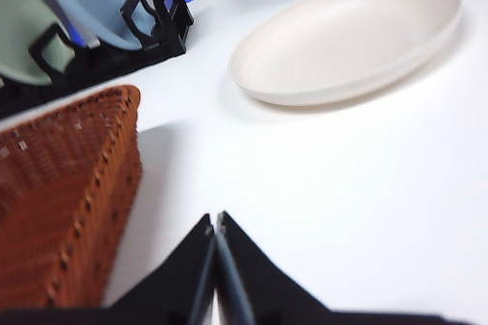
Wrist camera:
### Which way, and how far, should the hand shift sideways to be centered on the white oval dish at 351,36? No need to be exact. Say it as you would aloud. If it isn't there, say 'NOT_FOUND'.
Right by thirteen centimetres

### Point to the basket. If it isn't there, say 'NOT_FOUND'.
15,220

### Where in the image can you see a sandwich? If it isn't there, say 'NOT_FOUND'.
NOT_FOUND

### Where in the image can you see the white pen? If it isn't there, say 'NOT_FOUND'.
NOT_FOUND

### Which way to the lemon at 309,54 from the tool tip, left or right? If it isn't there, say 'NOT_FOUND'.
NOT_FOUND

